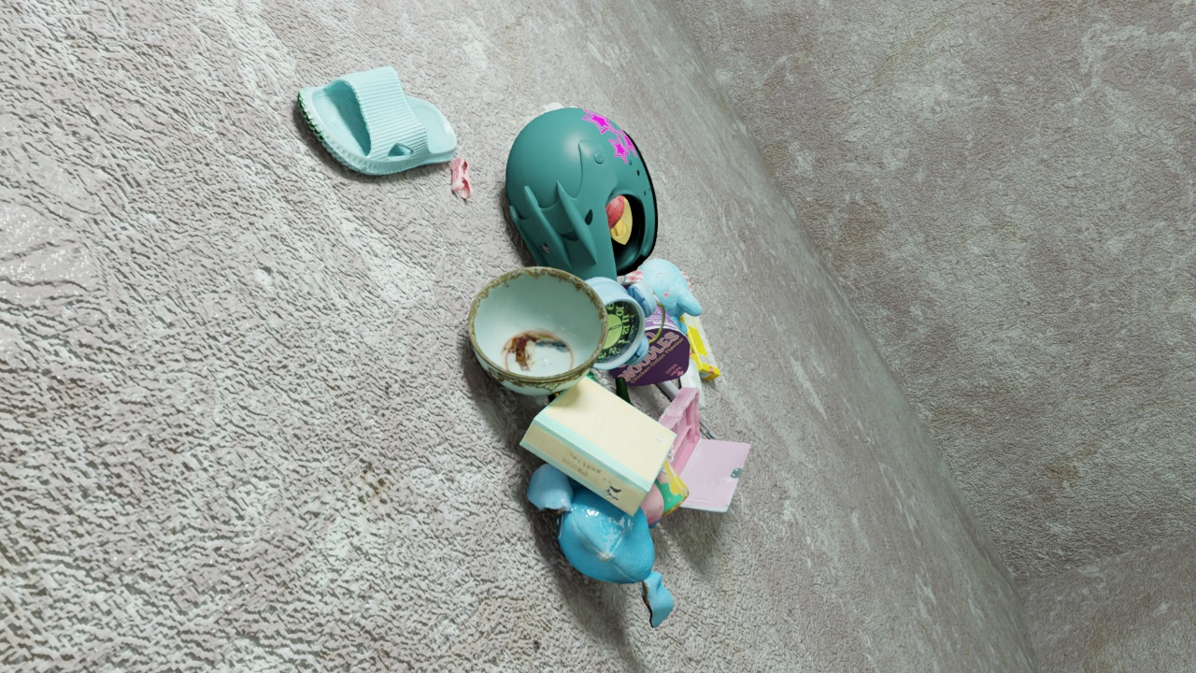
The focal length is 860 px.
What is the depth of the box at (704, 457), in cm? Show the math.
Edge pixels: (692, 387), (724, 512)
Physical size across the line of sight ≈ 18.5 cm
Size in the image = √((724 − 692)² + (512 − 387)²) = 129 px
Depth = focal length × physical size / size in the image = 860 × 18.5 / 129 = 123.3 cm
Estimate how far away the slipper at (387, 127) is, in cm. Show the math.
Edge pixels: (306, 120), (448, 121)
Physical size across the line of sight ≈ 16.8 cm
Size in the image = √((448 − 306)² + (121 − 120)²) = 142 px
Depth = focal length × physical size / size in the image = 860 × 16.8 / 142 = 101.7 cm
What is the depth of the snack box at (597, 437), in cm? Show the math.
Edge pixels: (538, 413), (652, 485)
Physical size across the line of sight ≈ 15.4 cm
Size in the image = √((652 − 538)² + (485 − 413)²) = 135 px
Depth = focal length × physical size / size in the image = 860 × 15.4 / 135 = 98.1 cm
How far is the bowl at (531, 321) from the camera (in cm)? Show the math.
Edge pixels: (467, 331), (607, 331)
Physical size across the line of sight ≈ 16.3 cm
Size in the image = 607 − 467 = 140 px
Depth = focal length × physical size / size in the image = 860 × 16.3 / 140 = 100.1 cm
